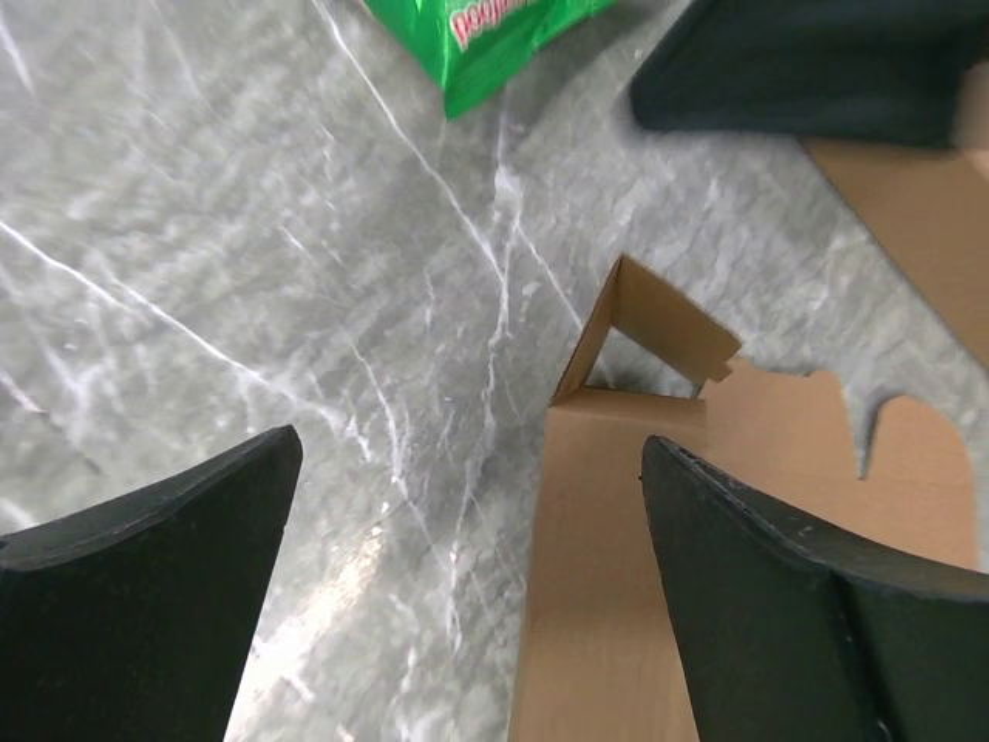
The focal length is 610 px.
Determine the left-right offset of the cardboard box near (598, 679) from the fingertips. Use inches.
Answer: right 1.4
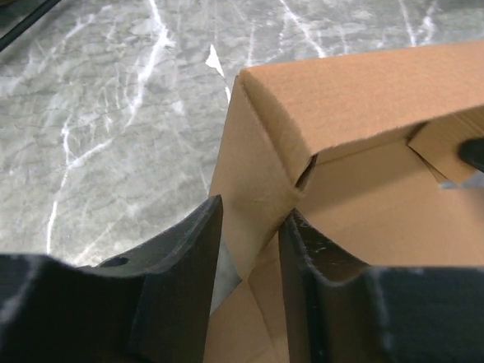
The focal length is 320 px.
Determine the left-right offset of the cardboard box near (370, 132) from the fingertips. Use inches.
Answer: right 1.7
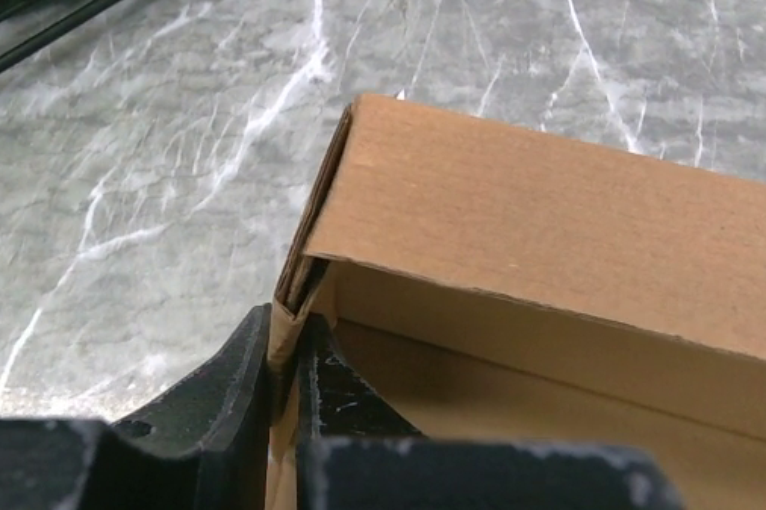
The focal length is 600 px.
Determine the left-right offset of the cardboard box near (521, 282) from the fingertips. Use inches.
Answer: right 1.7
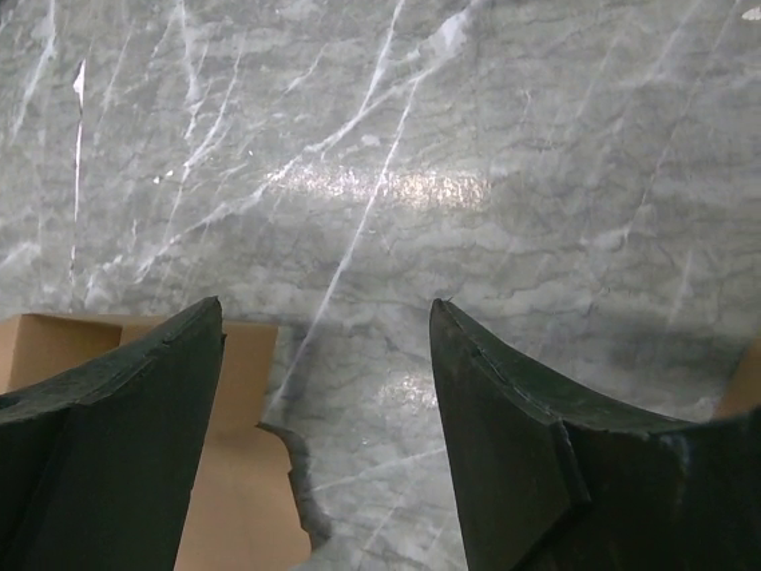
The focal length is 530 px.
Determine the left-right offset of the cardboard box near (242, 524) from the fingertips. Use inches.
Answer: left 1.7
